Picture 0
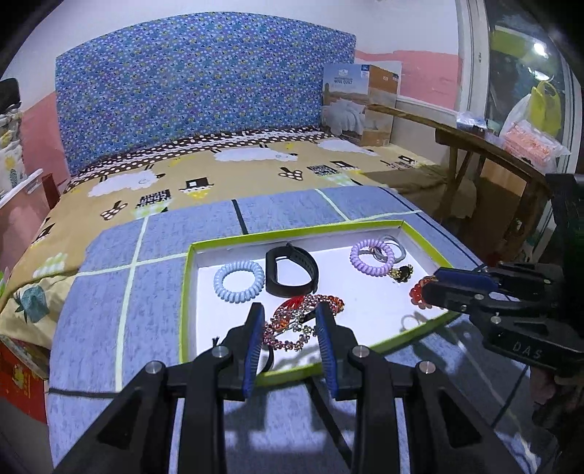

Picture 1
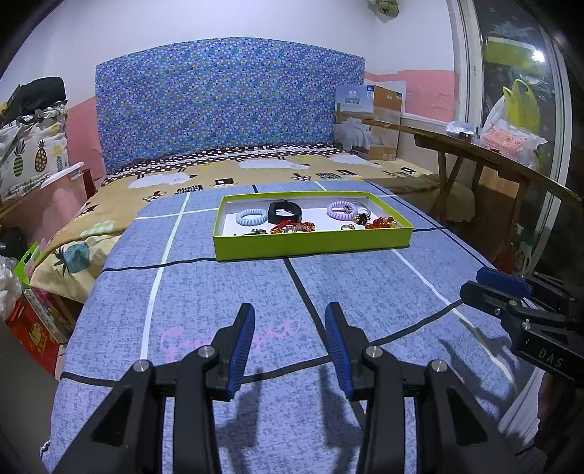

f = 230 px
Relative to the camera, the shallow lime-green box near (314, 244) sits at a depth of 27.6 centimetres.
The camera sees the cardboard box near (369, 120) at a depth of 65.2 centimetres.
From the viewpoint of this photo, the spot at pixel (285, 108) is 132.4 centimetres away.
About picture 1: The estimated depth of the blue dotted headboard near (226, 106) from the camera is 118.8 centimetres.
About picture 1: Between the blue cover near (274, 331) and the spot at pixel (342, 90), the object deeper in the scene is the spot at pixel (342, 90).
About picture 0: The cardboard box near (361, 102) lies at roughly 100.4 centimetres from the camera.
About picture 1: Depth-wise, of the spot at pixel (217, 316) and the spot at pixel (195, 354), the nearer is the spot at pixel (195, 354).
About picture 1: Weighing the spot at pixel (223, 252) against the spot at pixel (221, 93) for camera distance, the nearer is the spot at pixel (223, 252).
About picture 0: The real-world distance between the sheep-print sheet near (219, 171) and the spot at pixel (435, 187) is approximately 80.0 centimetres.
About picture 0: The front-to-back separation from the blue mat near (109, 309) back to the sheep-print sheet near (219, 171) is 52.4 centimetres.
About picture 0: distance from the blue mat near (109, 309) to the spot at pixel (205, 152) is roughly 92.1 centimetres
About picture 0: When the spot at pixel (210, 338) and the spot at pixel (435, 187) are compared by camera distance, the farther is the spot at pixel (435, 187).
